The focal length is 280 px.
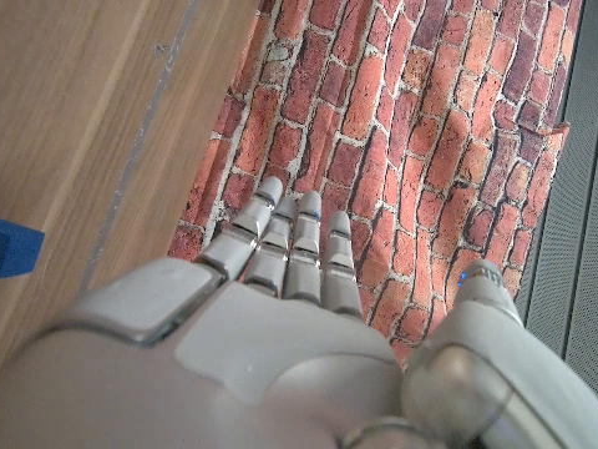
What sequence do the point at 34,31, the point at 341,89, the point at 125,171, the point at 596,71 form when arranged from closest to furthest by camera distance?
the point at 34,31
the point at 125,171
the point at 341,89
the point at 596,71

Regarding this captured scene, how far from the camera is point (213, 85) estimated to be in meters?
0.524

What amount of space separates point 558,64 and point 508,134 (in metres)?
0.293

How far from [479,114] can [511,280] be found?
41.4 centimetres

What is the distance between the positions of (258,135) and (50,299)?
45.7 centimetres

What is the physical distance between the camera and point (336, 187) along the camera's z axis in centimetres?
62.0

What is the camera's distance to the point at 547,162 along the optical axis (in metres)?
0.666

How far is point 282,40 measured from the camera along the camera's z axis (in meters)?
0.632

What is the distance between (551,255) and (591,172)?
40.5cm

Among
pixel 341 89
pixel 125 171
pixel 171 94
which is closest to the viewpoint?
pixel 125 171

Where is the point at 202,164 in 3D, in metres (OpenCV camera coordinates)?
(-0.203, -0.119, 0.631)

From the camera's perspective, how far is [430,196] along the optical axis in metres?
0.695

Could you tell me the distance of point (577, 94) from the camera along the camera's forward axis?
1.396 metres

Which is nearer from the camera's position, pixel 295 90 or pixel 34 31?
pixel 34 31

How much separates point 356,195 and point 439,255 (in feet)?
0.949

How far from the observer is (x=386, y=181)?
2.092 ft

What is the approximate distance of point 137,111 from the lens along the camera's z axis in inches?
12.26

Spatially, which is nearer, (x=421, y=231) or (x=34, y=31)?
(x=34, y=31)

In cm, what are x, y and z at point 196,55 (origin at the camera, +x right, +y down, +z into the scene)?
(-13.8, -21.3, 40.8)

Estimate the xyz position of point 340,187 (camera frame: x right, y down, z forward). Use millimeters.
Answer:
(96, -75, 619)

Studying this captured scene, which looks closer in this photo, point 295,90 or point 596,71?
point 295,90

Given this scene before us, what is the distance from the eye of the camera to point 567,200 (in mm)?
1287

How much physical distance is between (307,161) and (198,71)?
0.261 m
